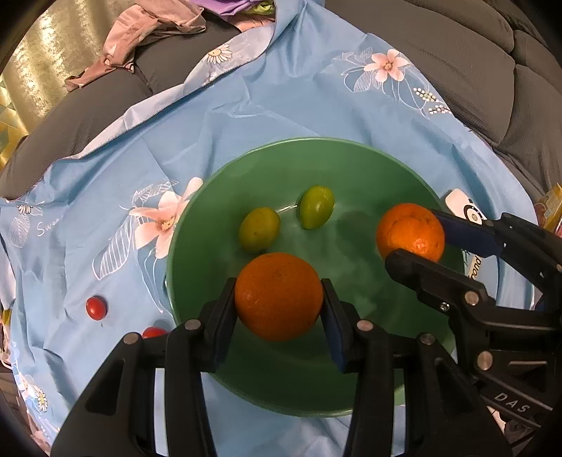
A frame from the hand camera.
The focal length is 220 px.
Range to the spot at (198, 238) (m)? 0.158 metres
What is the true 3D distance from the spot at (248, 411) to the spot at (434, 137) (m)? 0.450 metres
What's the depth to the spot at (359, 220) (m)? 0.208 metres
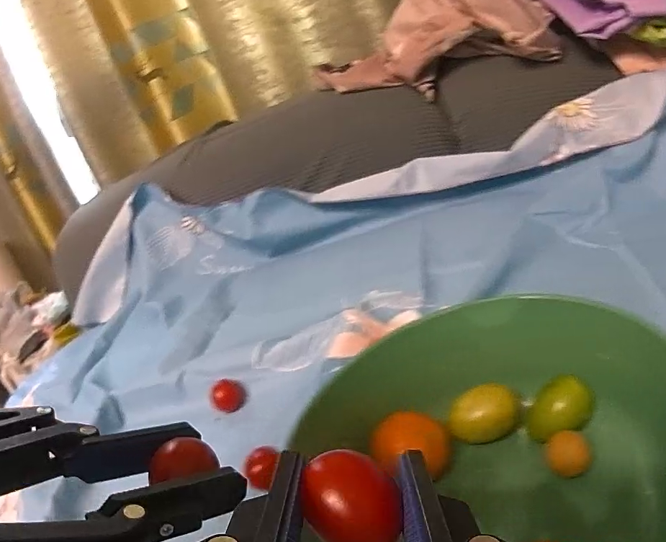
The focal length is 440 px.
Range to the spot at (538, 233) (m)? 0.401 metres
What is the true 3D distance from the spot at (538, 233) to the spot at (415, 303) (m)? 0.145 metres
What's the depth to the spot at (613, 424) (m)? 0.204 metres
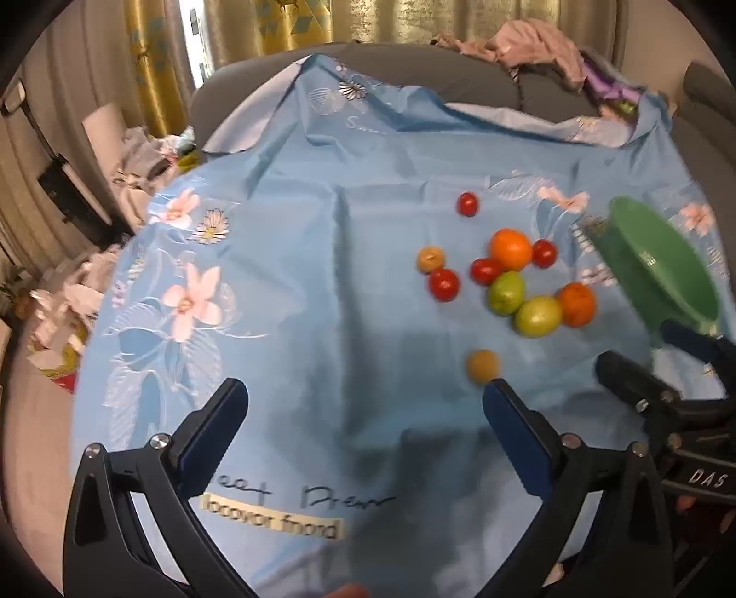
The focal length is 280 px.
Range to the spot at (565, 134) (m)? 0.451 metres
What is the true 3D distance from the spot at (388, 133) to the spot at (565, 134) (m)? 0.423 metres
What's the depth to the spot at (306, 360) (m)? 0.207 metres
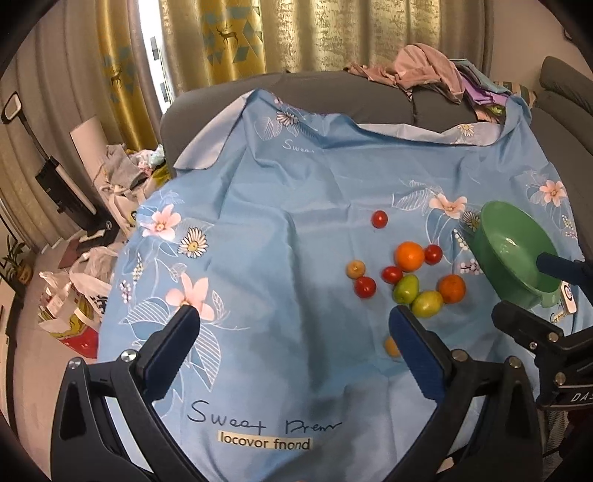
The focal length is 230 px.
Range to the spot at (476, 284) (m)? 0.251 metres
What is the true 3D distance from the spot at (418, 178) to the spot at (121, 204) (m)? 0.787 metres
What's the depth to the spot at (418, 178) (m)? 0.456 metres
